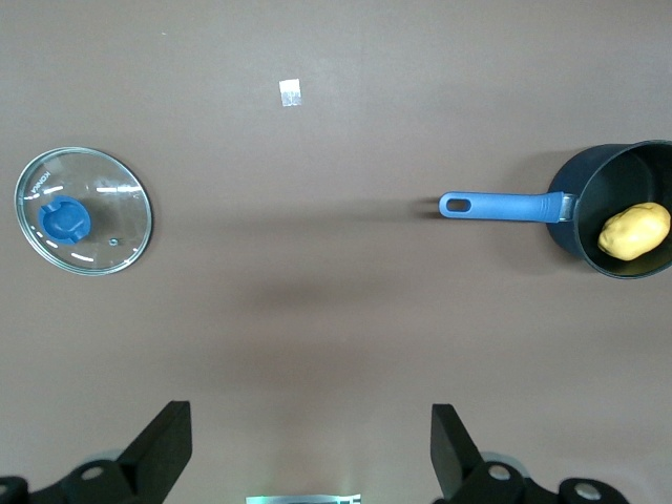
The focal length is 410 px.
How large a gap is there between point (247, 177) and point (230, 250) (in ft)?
0.342

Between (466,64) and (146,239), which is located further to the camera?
(146,239)

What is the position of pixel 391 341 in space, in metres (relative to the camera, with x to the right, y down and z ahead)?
(0.079, 0.130, 0.620)

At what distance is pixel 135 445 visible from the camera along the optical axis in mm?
117

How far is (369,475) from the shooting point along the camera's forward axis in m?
0.690

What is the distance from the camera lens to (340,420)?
656mm

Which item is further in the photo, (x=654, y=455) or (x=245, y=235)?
(x=654, y=455)

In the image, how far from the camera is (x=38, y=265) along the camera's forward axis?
0.564 metres

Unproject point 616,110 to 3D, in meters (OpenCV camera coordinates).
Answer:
(0.369, -0.194, 0.536)

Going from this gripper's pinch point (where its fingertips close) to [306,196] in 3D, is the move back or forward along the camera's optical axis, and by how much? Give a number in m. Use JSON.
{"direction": "forward", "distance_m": 0.388}

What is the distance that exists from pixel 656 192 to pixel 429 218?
1.013 feet

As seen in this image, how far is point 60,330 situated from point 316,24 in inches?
21.86

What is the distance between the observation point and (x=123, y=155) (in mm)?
527

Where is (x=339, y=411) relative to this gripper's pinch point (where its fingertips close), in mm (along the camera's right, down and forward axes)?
(11, 185, 486)

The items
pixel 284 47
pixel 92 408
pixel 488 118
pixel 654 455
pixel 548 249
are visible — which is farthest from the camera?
pixel 654 455

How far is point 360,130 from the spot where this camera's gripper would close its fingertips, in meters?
0.432

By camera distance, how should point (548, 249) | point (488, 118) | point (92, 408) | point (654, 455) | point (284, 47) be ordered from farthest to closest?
point (654, 455) → point (92, 408) → point (548, 249) → point (488, 118) → point (284, 47)

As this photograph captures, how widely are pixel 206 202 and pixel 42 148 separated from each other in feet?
0.707

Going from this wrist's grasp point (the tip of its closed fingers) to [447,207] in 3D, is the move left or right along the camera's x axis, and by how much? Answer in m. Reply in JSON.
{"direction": "right", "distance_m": 0.153}

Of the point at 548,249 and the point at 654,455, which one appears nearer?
the point at 548,249

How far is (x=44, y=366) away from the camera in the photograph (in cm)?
60.8

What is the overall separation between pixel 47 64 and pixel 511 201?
588mm

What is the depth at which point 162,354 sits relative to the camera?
61.0 centimetres

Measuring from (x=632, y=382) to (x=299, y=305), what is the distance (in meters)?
0.555

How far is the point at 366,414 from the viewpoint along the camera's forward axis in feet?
2.147

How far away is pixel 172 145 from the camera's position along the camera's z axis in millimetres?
526

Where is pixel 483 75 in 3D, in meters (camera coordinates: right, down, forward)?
(0.184, -0.232, 0.516)
